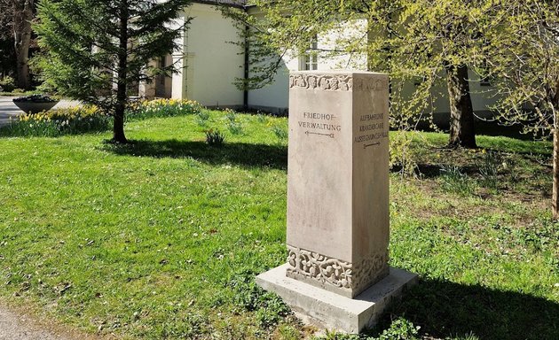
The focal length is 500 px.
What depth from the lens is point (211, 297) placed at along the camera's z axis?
4316 mm

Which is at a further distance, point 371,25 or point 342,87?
point 371,25

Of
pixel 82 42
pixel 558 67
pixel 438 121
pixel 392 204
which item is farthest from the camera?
pixel 438 121

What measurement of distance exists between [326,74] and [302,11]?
18.9 feet

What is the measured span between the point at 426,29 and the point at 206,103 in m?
16.5

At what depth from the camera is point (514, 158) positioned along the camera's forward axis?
11234mm

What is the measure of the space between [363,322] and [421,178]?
5.87m

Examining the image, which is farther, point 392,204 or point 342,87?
point 392,204

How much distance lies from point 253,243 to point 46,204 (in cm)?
329

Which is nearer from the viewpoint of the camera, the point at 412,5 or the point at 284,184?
the point at 412,5

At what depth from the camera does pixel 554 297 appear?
14.1 feet

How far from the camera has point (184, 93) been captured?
69.1 ft

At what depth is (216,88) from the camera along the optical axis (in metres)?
22.1

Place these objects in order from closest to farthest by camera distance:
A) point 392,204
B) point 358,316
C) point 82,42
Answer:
point 358,316, point 392,204, point 82,42

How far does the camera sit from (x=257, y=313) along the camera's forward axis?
4059 mm

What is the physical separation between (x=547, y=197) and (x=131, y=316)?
21.7 feet

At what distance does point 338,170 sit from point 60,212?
4.44 meters

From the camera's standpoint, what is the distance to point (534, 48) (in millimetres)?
5609

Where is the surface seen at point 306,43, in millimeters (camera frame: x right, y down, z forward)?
(500, -2337, 9281)

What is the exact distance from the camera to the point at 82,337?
3832mm

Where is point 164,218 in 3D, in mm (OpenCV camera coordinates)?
(-1476, 621, 6449)

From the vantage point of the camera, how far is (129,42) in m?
11.6

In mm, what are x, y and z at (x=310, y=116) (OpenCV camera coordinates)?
(242, -424, 3965)
